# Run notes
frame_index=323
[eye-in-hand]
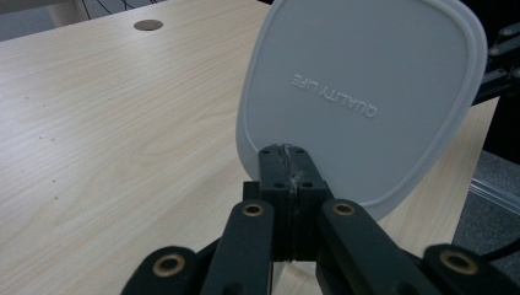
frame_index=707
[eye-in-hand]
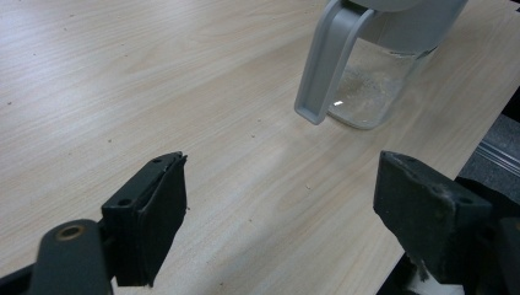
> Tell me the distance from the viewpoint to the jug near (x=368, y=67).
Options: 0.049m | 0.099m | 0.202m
0.202m
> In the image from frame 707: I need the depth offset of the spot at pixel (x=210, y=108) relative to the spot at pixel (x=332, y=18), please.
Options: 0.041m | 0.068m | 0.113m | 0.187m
0.068m
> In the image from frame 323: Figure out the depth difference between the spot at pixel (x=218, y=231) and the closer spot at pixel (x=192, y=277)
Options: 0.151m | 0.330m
0.151m
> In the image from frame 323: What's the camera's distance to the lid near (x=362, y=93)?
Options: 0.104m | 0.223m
0.104m
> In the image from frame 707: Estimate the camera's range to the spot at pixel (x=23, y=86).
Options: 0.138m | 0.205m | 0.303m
0.205m
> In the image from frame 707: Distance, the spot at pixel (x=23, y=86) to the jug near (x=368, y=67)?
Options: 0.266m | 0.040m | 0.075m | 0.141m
0.266m
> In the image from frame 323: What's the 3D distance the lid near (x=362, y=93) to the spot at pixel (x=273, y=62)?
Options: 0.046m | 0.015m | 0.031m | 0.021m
0.046m
